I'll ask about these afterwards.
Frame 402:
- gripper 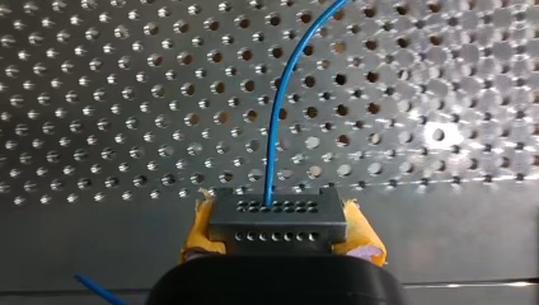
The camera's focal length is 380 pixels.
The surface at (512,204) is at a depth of 248 millimetres.
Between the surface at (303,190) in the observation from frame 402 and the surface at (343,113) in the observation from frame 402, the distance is 57 millimetres.
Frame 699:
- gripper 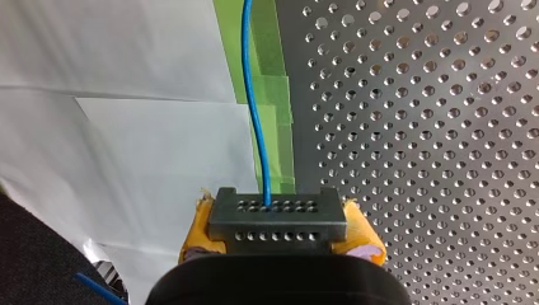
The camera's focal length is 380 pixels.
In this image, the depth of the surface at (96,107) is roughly 405 millimetres.
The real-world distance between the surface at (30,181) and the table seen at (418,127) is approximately 491 millimetres.
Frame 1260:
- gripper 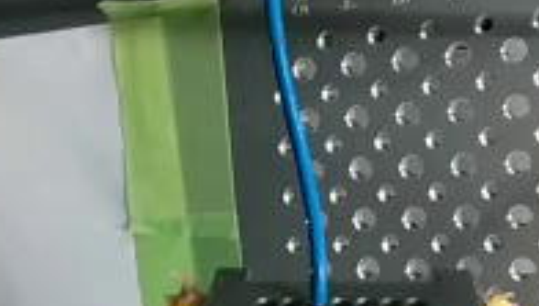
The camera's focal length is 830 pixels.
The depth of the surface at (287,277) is 339 millimetres.
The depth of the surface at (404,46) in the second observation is 294 millimetres.
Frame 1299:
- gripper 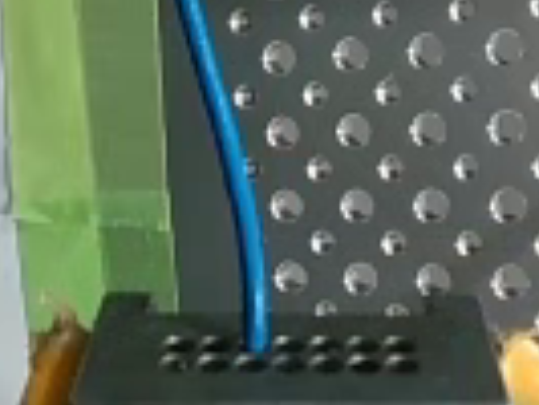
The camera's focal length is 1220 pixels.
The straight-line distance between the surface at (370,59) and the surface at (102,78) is 78 millimetres.
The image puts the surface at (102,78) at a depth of 344 millimetres.
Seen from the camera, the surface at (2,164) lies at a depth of 361 millimetres.
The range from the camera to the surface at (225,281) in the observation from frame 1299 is 342 millimetres.
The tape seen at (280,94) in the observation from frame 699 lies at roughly 340 millimetres from the camera.
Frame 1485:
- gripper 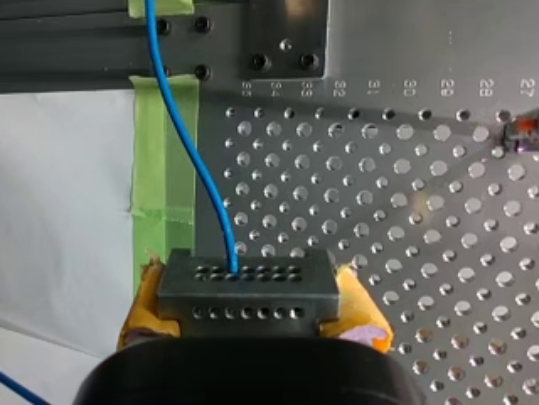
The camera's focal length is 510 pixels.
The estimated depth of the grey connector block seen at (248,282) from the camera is 117 millimetres.
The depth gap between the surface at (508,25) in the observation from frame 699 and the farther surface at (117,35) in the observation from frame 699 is 84 millimetres.
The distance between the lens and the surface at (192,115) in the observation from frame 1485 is 344 millimetres.
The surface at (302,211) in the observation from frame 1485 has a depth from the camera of 327 millimetres.
